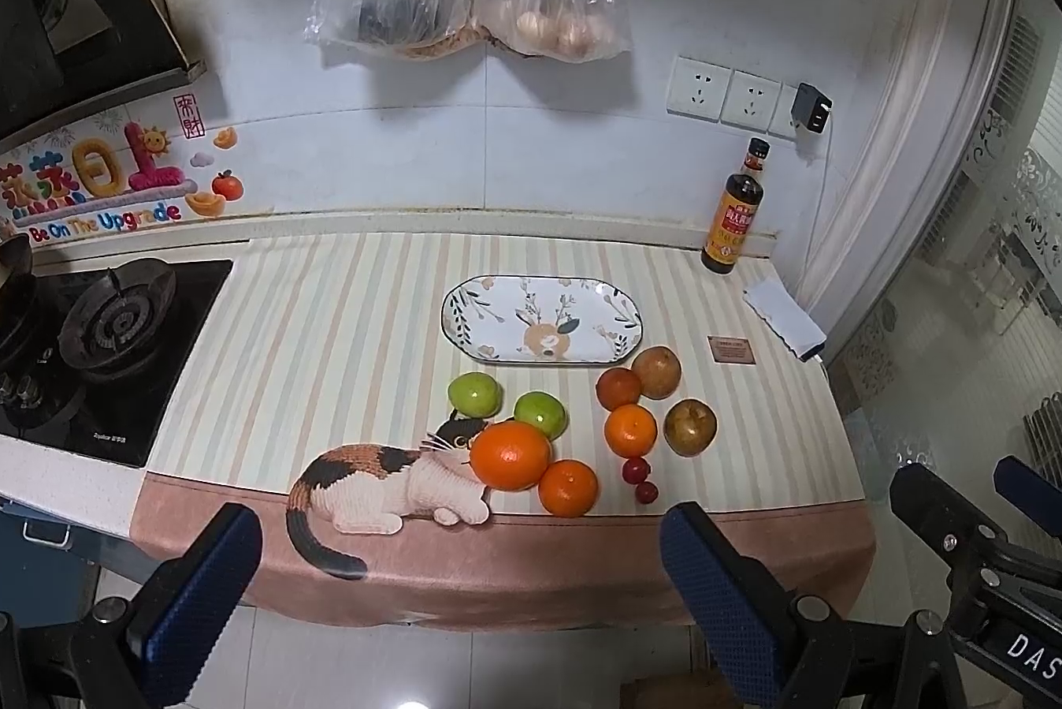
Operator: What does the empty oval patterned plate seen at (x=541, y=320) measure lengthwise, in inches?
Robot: It comes to about 11.1 inches.
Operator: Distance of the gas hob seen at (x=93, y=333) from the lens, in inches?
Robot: About 25.6 inches.
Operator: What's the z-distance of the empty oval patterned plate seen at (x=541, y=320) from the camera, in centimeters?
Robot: It's about 66.4 centimeters away.
